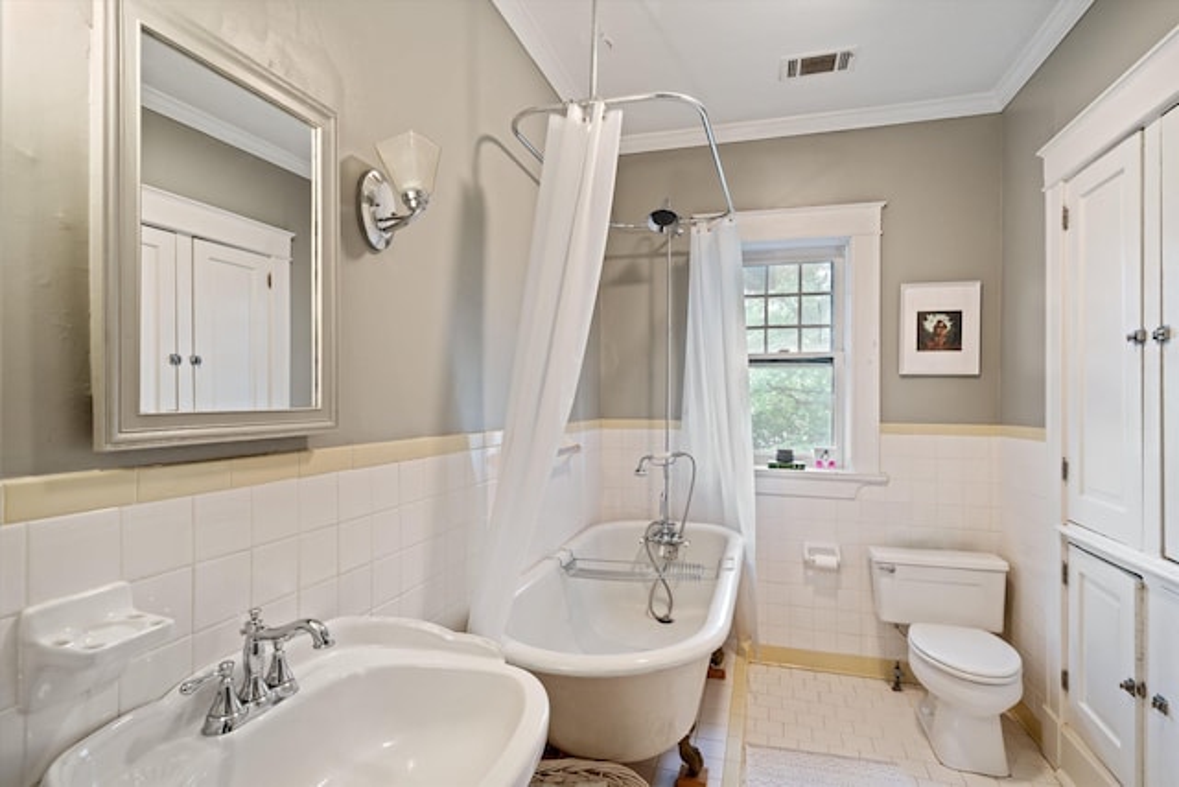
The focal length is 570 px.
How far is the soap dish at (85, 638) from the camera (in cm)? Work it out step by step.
Opposite edges: (17, 680), (174, 622)
Real size ≈ 22.6 cm
Apparent size = √((174 - 17)² + (680 - 622)²) = 167 px
Depth = focal length · real size / apparent size = 570 · 22.6 / 167 = 77.1 cm
